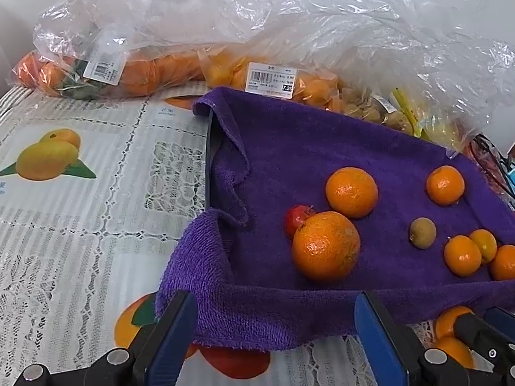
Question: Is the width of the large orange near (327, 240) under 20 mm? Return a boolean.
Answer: False

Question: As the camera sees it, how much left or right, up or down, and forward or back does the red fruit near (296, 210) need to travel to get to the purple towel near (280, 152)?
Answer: Left: 10 mm, up: 54 mm, forward: 73 mm

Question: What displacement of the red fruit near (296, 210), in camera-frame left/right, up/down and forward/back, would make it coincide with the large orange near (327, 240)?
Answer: Right: 14 mm, down: 17 mm, back: 36 mm

